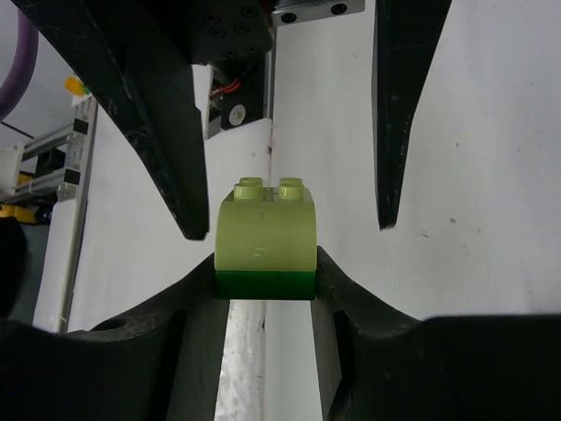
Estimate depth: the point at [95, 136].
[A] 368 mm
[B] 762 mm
[B]
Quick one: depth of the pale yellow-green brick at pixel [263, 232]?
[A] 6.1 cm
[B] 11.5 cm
[B]
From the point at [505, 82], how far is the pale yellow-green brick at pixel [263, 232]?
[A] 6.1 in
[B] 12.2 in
[B]
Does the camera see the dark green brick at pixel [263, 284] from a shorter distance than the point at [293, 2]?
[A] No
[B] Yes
[B]
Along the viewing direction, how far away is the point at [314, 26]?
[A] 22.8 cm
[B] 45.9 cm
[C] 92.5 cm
[B]
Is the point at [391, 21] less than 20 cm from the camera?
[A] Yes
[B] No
[A]
